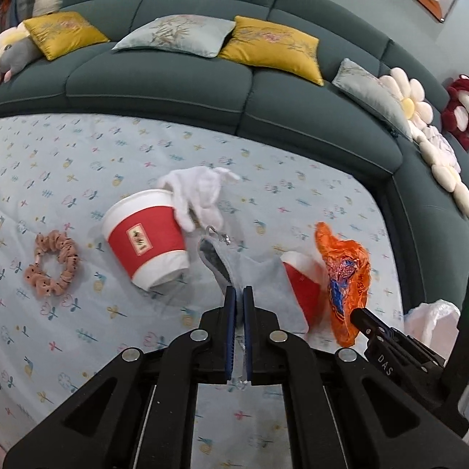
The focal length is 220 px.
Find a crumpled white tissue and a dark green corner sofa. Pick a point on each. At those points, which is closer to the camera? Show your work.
Crumpled white tissue: pixel (199, 191), depth ≈ 22.7 cm
Dark green corner sofa: pixel (166, 83), depth ≈ 56.3 cm
Comparison: 22.7 < 56.3
Answer: crumpled white tissue
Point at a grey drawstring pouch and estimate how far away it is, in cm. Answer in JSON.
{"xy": [259, 277], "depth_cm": 16.1}
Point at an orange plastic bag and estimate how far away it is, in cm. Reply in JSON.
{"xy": [345, 277], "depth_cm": 18.7}
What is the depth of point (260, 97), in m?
0.62
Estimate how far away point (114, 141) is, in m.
0.28
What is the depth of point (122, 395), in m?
0.04
